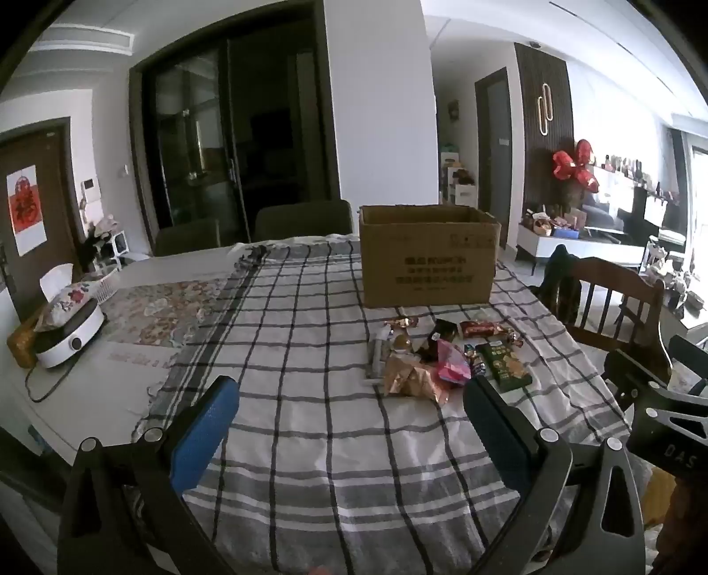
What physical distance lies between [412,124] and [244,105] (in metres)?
1.104

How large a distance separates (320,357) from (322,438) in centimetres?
13.3

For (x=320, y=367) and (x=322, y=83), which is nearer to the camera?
(x=320, y=367)

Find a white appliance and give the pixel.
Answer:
(67, 332)

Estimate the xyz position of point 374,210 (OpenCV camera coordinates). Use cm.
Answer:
(4.6, -18.0, 52.0)

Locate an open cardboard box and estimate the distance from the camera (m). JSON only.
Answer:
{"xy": [427, 257], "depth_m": 0.415}

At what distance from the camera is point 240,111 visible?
1389 mm

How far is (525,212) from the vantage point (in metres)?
2.173

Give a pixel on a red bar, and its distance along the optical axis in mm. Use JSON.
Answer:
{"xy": [482, 327], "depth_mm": 373}

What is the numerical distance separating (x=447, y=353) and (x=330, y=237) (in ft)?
2.114

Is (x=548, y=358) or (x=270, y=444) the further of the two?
(x=548, y=358)

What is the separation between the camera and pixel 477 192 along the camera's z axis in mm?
3243

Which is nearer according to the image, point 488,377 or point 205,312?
point 488,377

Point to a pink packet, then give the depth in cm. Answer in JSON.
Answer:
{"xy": [452, 367], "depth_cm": 29.2}

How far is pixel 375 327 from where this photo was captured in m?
0.426

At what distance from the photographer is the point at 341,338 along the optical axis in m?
0.410

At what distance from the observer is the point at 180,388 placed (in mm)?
322

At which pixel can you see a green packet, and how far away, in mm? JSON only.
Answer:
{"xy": [505, 365], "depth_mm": 308}

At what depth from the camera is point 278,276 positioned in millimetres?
633

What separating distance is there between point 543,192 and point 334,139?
6.948 ft

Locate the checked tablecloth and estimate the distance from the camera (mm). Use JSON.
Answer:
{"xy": [310, 442], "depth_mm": 255}

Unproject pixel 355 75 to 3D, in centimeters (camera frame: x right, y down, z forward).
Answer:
(3.0, -128.6, 116.4)

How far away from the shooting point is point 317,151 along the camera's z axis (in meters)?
1.525
